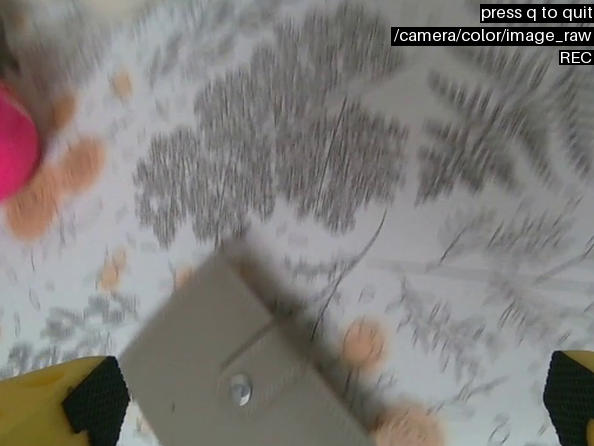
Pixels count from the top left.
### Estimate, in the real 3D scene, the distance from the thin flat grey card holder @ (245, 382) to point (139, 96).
About 16.2 cm, straight-line.

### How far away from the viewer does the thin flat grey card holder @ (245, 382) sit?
Roughly 19.0 cm.

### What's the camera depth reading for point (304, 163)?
The depth is 20.9 cm.

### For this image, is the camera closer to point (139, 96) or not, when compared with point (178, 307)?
no

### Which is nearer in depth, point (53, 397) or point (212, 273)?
Point (53, 397) is closer to the camera.

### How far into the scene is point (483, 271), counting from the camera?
Approximately 17.3 cm.

